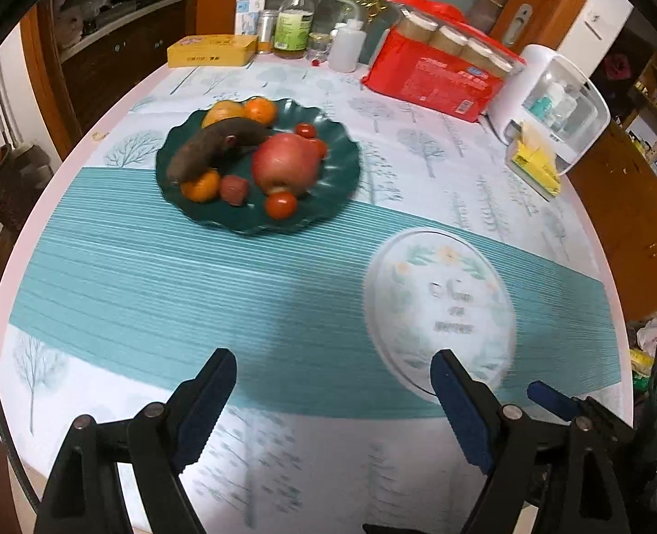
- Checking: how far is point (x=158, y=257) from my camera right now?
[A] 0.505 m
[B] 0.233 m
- [B]
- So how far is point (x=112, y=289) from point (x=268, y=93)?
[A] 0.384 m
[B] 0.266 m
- [A]
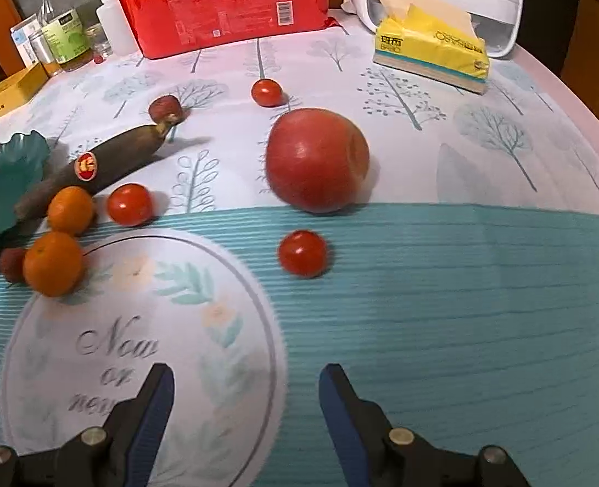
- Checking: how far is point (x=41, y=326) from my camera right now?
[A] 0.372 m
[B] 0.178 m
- [B]
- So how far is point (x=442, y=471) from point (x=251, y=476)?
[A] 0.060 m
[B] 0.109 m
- [B]
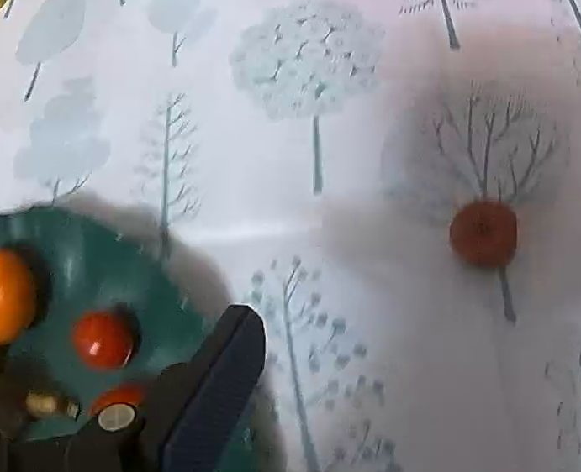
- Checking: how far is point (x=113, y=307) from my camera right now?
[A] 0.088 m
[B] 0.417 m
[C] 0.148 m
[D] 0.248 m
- [D]
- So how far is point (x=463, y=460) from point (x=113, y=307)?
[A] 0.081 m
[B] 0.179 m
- [B]
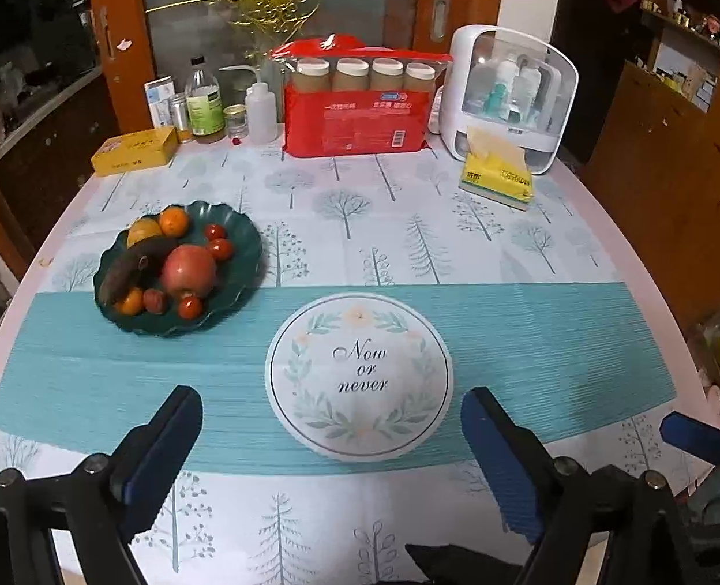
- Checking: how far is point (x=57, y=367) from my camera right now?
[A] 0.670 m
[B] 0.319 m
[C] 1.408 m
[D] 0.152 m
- [B]
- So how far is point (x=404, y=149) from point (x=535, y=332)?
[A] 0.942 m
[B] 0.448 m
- [B]
